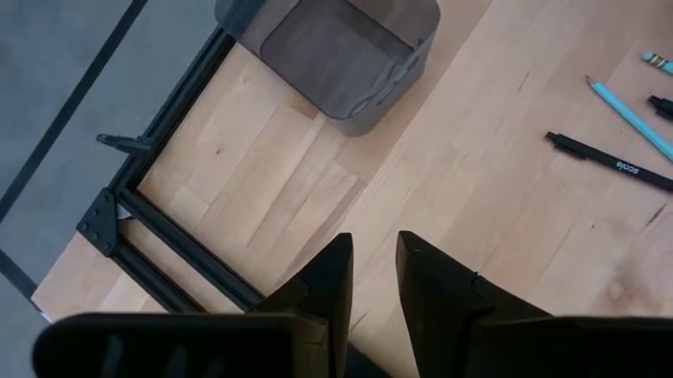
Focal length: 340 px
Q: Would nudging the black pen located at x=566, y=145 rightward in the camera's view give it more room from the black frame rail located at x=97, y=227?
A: yes
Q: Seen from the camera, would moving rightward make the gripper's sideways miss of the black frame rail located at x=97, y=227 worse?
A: yes
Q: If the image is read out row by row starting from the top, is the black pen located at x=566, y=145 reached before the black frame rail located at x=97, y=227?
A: yes
